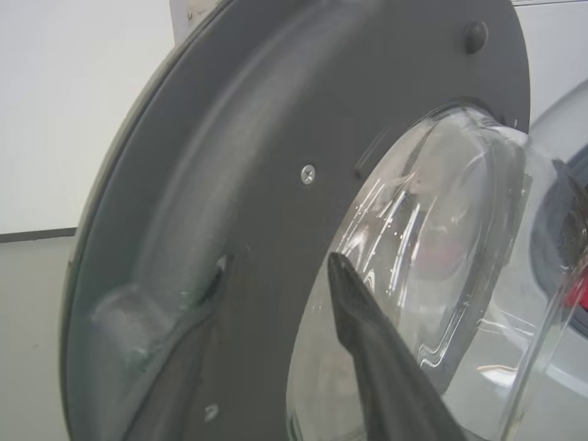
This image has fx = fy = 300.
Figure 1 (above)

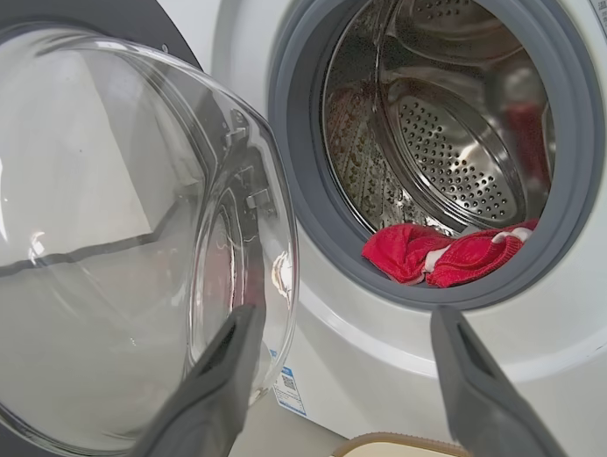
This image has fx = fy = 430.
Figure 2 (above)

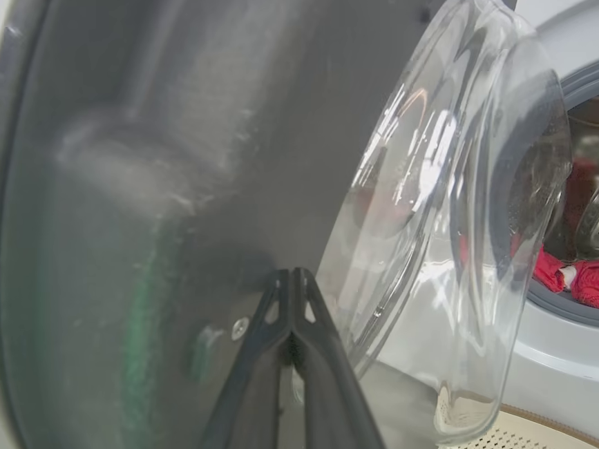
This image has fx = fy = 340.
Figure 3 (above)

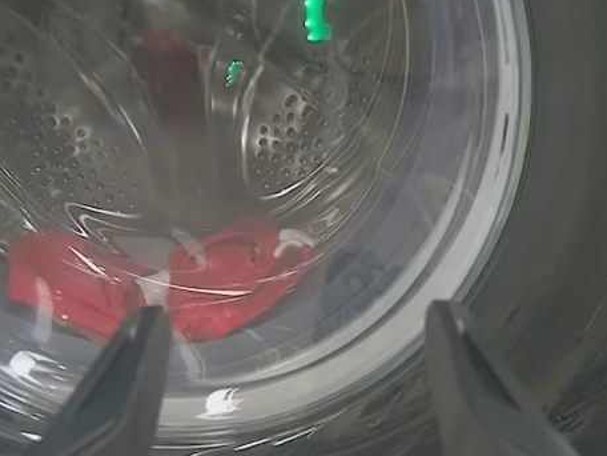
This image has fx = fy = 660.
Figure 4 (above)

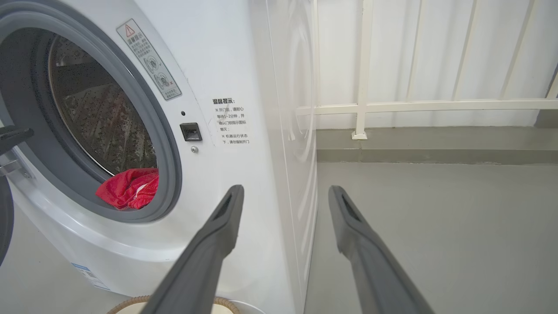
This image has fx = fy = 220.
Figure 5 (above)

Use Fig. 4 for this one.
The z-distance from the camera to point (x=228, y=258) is 383 millimeters.
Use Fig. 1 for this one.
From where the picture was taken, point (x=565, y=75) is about 313 millimeters away.
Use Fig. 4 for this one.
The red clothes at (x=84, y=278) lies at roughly 370 millimeters from the camera.
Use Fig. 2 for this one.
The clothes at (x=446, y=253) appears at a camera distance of 464 millimeters.
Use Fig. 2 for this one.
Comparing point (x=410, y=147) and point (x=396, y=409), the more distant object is point (x=410, y=147).
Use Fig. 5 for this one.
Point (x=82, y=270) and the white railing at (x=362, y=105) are 1084 millimeters apart.
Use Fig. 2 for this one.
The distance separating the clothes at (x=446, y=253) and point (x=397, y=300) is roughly 78 millimeters.
